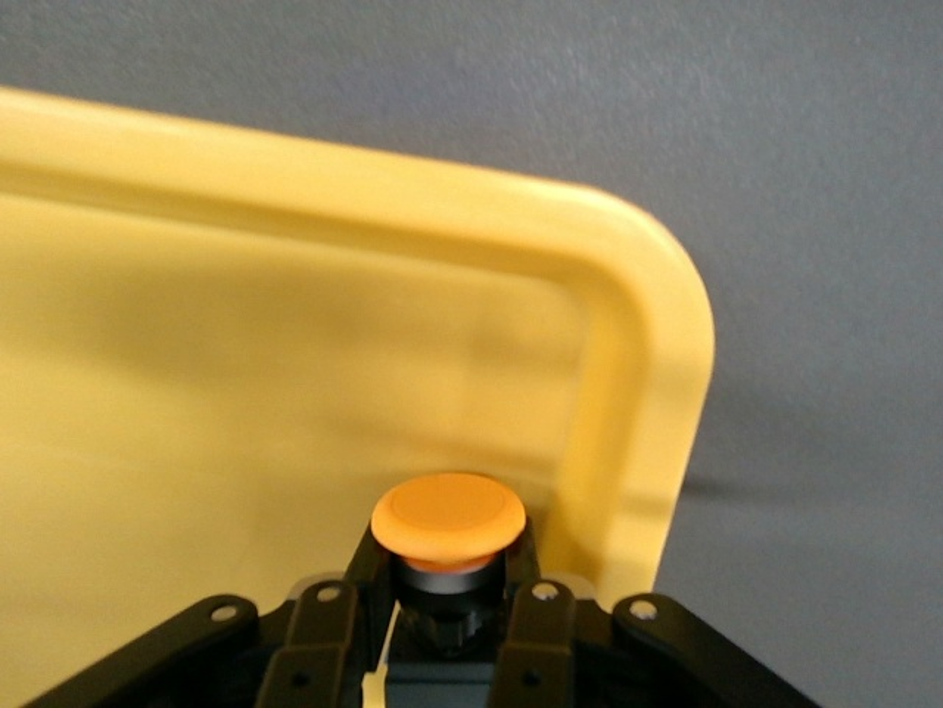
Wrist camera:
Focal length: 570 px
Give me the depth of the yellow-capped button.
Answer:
About 13.0 centimetres.
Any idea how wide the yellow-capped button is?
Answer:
About 3.6 centimetres.
